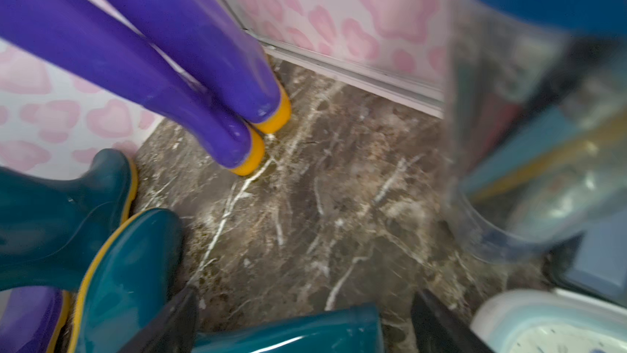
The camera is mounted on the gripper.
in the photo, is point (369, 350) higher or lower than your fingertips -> lower
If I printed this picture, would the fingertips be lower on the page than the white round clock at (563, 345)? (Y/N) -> N
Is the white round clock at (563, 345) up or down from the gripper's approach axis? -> down
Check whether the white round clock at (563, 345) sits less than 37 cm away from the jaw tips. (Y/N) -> Y
